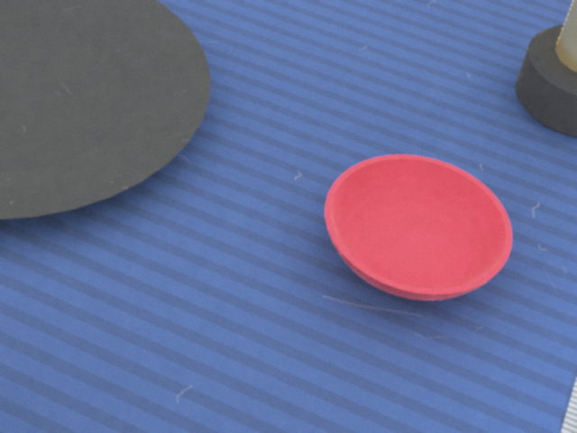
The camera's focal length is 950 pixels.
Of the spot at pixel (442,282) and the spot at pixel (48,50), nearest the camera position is the spot at pixel (442,282).
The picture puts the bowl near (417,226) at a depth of 47.6 centimeters.
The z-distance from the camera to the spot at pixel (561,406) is 41.6 centimeters.
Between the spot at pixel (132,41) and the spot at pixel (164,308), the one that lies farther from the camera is the spot at pixel (132,41).
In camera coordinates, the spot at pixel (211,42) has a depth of 56.7 centimeters.
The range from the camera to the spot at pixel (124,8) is 55.9 centimeters.
